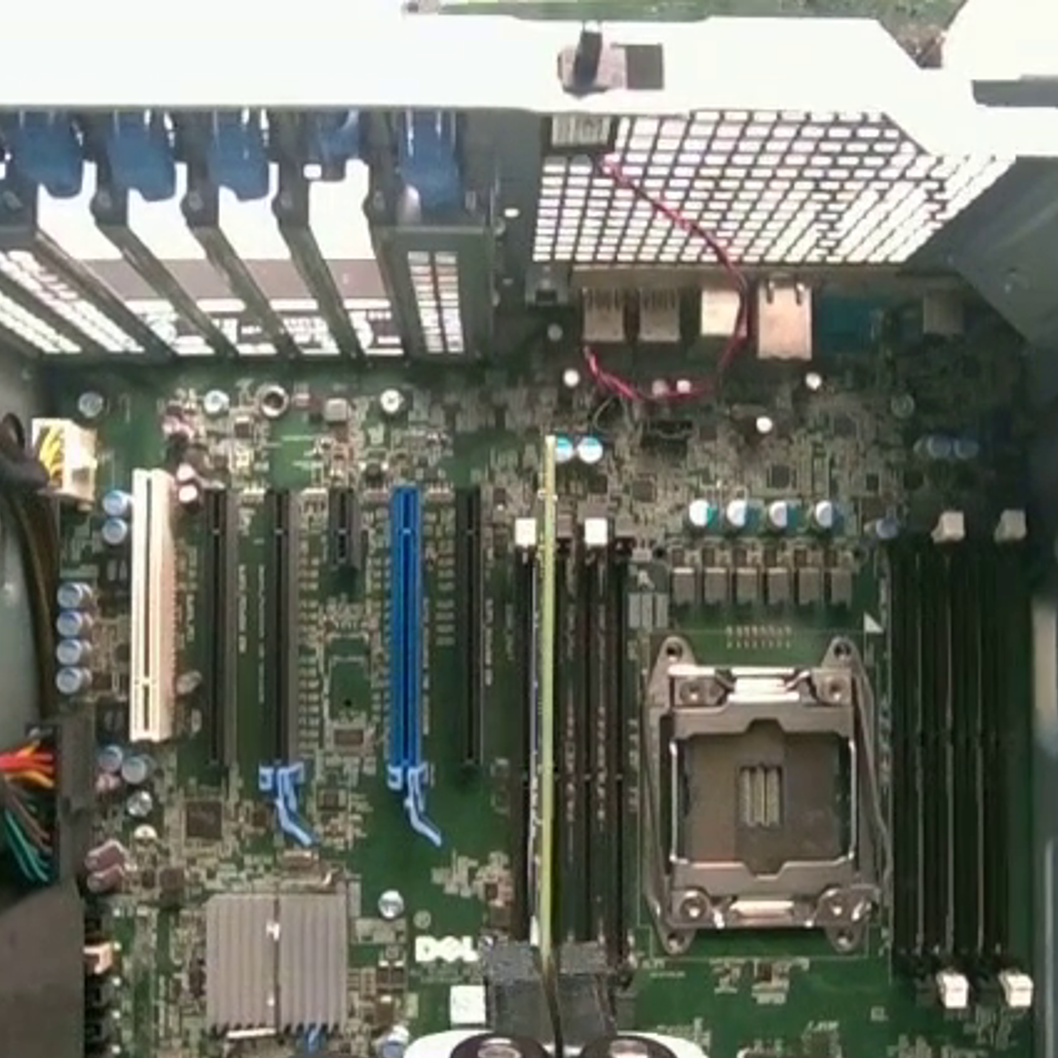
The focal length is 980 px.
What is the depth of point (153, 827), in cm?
32.1
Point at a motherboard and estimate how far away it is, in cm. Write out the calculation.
Pixel: (456, 660)
Edges: (99, 747), (1027, 718)
Apparent size = √((1027 − 99)² + (747 − 718)²) = 928 px
Actual size ≈ 30.7 cm
Distance from the camera = focal length × actual size / apparent size = 980 × 30.7 / 928 = 32.4 cm
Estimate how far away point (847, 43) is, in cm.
17.8
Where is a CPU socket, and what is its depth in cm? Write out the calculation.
Pixel: (760, 777)
Edges: (760, 668), (760, 927)
Apparent size = 927 − 668 = 259 px
Actual size ≈ 8.4 cm
Distance from the camera = focal length × actual size / apparent size = 980 × 8.4 / 259 = 31.8 cm
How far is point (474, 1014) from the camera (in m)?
0.32
